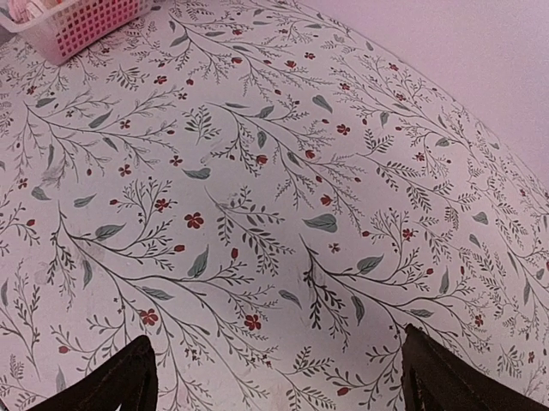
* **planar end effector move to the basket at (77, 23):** Left 268 millimeters, then up 189 millimeters
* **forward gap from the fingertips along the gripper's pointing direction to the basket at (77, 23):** 296 millimeters
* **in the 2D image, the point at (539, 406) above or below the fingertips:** Below
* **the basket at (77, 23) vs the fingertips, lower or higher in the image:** Higher
